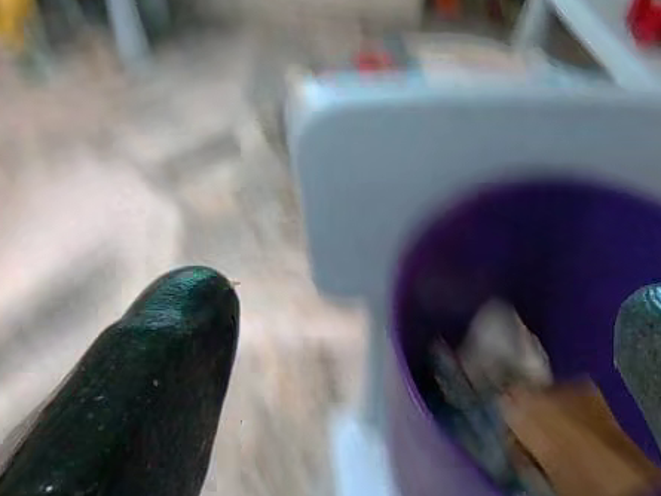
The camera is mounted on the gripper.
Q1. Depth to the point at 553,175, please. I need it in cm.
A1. 44.0 centimetres

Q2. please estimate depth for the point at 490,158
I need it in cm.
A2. 45.9 centimetres

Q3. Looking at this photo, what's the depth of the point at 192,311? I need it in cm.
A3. 8.7 centimetres

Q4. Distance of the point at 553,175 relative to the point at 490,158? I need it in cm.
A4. 4.9 centimetres

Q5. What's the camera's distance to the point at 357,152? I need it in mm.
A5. 442 millimetres

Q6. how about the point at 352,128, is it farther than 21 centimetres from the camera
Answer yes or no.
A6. Yes

